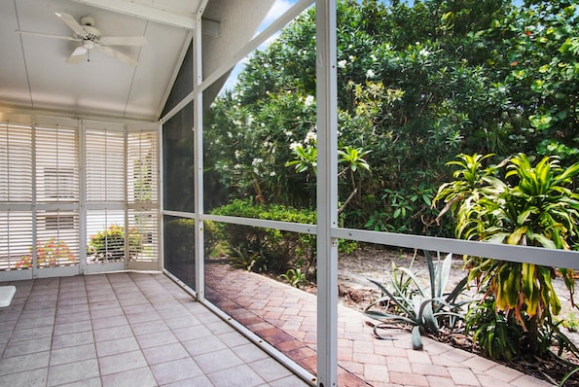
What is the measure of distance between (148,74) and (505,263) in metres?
4.68

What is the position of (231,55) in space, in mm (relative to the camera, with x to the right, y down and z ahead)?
(-536, -1260, 3270)

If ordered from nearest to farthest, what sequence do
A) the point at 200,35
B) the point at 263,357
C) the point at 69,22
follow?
the point at 263,357
the point at 69,22
the point at 200,35

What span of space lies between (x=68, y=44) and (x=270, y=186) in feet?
10.5

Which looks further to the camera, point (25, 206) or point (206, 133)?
point (25, 206)

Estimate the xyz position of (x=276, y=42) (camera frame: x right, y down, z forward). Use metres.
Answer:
(-0.09, -1.08, 2.56)

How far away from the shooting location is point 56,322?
3.18 m

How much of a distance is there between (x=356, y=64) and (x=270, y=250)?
5.22ft

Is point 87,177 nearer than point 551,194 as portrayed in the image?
No

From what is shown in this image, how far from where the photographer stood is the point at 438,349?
1.90 meters

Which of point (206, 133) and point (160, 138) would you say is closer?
point (206, 133)

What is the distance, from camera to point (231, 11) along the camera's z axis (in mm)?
3368

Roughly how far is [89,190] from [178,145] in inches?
66.1

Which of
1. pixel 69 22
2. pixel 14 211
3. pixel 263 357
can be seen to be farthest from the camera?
pixel 14 211

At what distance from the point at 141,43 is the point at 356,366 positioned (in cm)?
341

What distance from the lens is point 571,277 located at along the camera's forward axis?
119 cm

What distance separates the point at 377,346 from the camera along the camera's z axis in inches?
85.5

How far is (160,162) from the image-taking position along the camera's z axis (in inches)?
210

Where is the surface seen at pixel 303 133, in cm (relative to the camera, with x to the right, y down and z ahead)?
(9, -39, 231)

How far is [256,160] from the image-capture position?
286 centimetres

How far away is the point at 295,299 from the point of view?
273 cm

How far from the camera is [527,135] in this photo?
1.16m

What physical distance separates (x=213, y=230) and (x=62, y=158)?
117 inches
